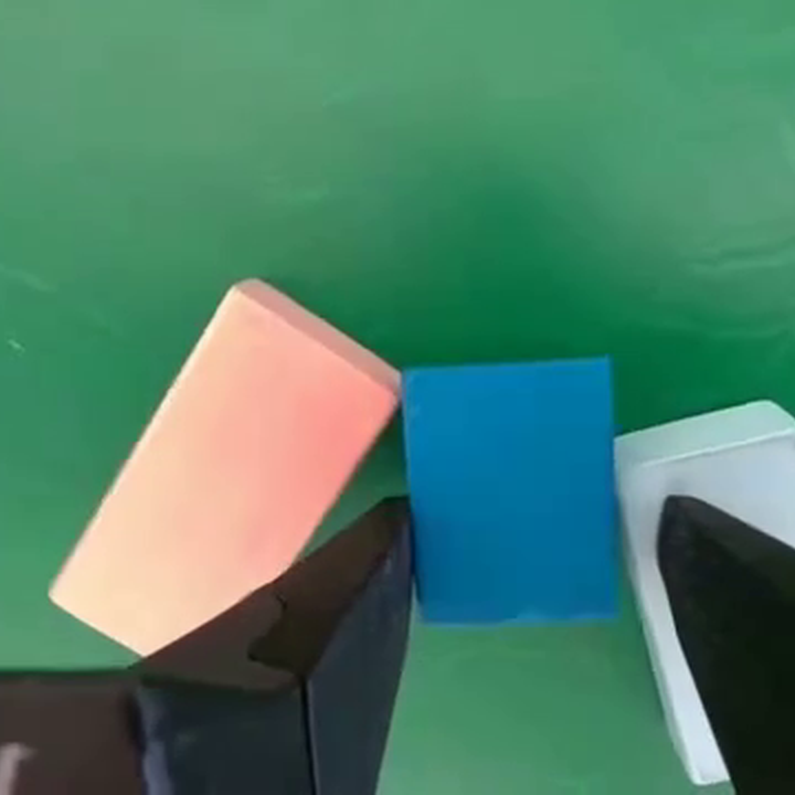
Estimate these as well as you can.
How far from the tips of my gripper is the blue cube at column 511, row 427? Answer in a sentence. The gap is 2 centimeters.
